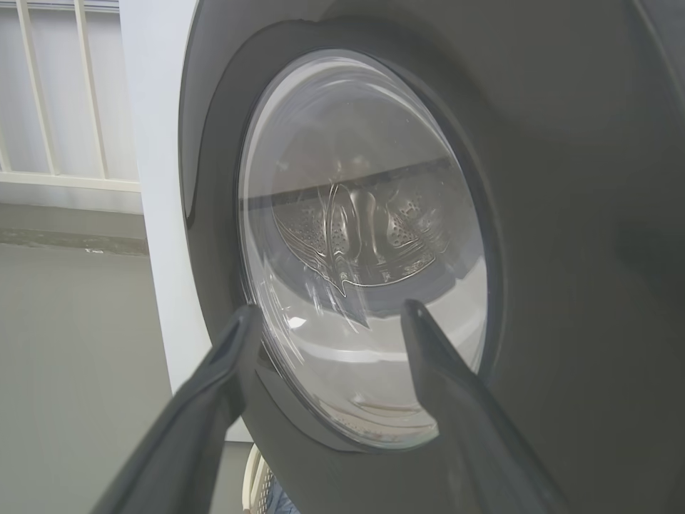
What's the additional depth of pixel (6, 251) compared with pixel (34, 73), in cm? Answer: ~17.8 cm.
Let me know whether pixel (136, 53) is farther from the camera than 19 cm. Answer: Yes.
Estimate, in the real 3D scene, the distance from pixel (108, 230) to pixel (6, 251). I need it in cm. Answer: ~34.9 cm.
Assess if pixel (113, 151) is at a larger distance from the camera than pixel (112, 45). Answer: Yes.
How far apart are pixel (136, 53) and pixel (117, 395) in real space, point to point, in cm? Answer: ~64.3 cm.
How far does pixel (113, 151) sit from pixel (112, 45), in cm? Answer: ~31.6 cm.
